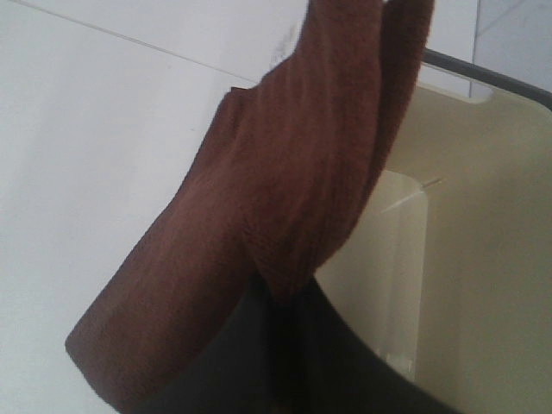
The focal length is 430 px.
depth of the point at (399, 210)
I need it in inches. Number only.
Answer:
19.5
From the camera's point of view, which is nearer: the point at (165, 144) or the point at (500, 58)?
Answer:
point at (165, 144)
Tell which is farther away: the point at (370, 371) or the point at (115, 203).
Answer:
point at (115, 203)
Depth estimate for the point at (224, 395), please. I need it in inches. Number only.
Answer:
2.6
